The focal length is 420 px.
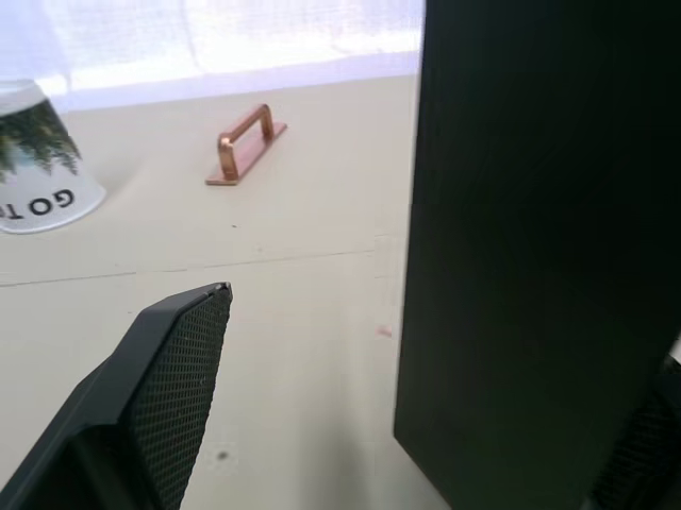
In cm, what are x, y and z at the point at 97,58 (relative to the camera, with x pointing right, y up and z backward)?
(-34.8, 28.1, -60.1)

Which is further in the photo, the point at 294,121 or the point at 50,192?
the point at 294,121

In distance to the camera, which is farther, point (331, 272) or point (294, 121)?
point (294, 121)

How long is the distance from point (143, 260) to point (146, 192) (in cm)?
10.2

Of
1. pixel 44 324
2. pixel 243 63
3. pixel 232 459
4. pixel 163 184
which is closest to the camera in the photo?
pixel 232 459

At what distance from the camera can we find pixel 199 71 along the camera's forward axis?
0.621m

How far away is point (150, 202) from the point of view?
0.325 meters

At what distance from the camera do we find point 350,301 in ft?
0.698

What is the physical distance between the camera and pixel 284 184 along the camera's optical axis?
32.7 cm

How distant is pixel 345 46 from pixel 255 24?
0.129 meters

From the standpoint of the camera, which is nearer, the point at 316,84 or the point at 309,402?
the point at 309,402

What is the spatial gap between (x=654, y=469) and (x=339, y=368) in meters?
0.127

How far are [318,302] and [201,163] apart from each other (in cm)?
22.7

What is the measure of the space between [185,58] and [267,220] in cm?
45.0

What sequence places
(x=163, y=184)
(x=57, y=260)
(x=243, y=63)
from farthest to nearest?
1. (x=243, y=63)
2. (x=163, y=184)
3. (x=57, y=260)

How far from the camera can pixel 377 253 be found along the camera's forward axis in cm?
24.4

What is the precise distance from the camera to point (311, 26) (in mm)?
593

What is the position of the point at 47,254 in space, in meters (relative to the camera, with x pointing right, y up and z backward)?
(-0.193, -0.001, -0.276)

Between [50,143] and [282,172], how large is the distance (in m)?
0.166

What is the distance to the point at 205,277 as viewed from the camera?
0.788ft

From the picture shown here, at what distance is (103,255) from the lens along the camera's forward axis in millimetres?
269

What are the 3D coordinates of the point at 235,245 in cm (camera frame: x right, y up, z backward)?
(-6.5, 0.5, -26.4)

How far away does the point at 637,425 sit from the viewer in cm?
6.4
